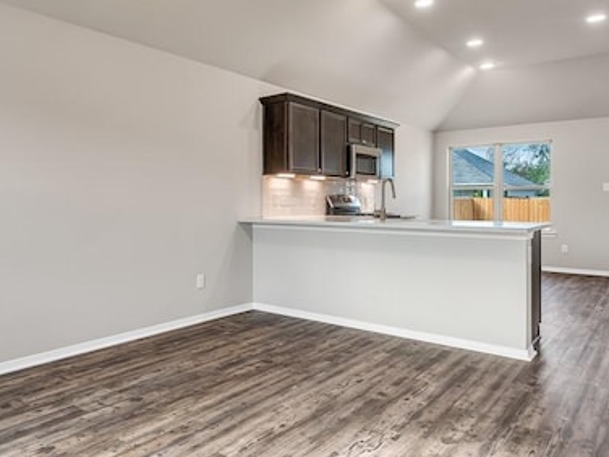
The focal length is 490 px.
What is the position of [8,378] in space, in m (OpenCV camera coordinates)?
(-1.94, 0.98, 3.09)

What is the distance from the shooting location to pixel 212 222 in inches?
186

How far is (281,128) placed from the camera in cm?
518

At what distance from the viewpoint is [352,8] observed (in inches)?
189

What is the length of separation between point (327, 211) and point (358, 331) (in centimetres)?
237

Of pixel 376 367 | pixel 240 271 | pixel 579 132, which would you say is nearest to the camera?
pixel 376 367

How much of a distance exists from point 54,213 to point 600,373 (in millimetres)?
3902

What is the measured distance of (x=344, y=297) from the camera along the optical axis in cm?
464

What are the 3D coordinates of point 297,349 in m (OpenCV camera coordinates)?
(-0.08, 0.92, 3.90)

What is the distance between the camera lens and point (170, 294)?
4.34 meters

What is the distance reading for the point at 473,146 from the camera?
9.01m

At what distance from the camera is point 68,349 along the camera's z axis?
3557 millimetres

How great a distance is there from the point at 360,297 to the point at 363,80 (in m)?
3.10

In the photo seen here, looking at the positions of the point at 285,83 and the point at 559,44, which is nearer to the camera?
the point at 285,83

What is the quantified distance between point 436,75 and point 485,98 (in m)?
1.54

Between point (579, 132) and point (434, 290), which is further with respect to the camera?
point (579, 132)

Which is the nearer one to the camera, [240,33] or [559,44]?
[240,33]

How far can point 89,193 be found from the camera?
3.61 m

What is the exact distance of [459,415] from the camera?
2843 mm

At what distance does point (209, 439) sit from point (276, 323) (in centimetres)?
227

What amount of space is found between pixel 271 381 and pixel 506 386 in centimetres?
145

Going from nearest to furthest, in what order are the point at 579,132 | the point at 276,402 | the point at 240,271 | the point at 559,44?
the point at 276,402
the point at 240,271
the point at 559,44
the point at 579,132

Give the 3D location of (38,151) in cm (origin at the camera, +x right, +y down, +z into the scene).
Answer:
(-189, -54, 325)
